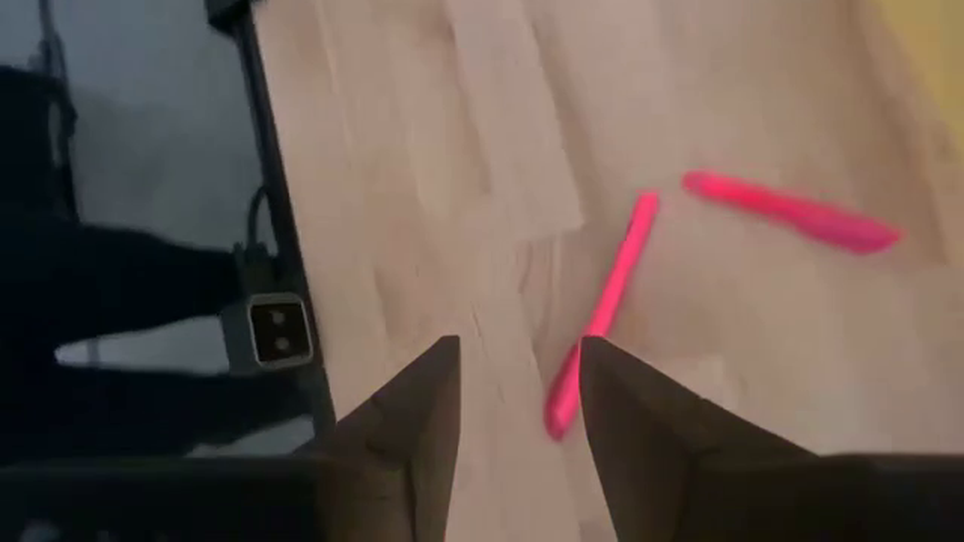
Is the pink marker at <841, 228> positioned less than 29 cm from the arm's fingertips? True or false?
True

